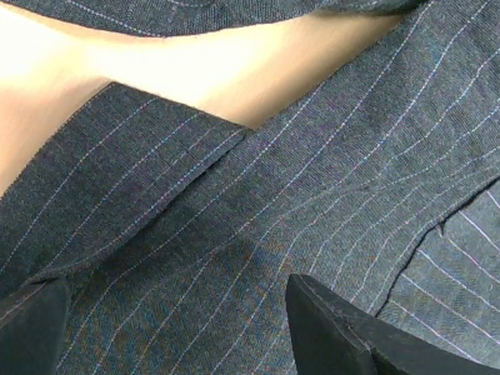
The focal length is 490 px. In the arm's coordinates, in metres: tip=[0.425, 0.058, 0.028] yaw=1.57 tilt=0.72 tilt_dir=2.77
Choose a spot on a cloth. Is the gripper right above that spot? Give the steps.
Cloth: at (423, 183)
Spot straight below the gripper: (173, 281)
Error right in the image ≈ 0.087 m
Error up in the image ≈ 0.028 m
Image right, in the arm's axes = (cos(yaw), sin(yaw)) = (cos(1.57), sin(1.57)) = (0.001, 1.000)
Image up, in the arm's axes = (-sin(yaw), cos(yaw)) = (-1.000, 0.001)
Move = error right × image right + error up × image up = 0.087 × (0.001, 1.000) + 0.028 × (-1.000, 0.001) = (-0.028, 0.087) m
Goal = tip + move = (0.425, 0.058) + (-0.028, 0.087) = (0.397, 0.145) m
Length of the move = √((-0.028)² + 0.087²) = 0.091 m
Lined up (within 0.02 m)? 0.091 ≥ 0.02, so no
